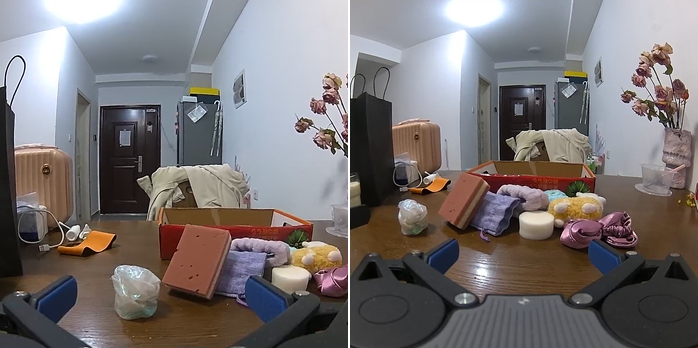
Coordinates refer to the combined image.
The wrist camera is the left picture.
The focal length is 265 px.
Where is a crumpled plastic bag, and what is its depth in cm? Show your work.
Pixel: (135, 297)
Edges: (114, 293), (160, 288)
Size in pixels = sqrt((160 - 114)**2 + (293 - 288)**2) = 46 px
Actual size ~ 5.4 cm
Distance = focal length * actual size / size in pixels = 265 * 5.4 / 46 = 31.1 cm
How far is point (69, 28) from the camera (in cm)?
253.7
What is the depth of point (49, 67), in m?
2.53
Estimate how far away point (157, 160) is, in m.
4.90
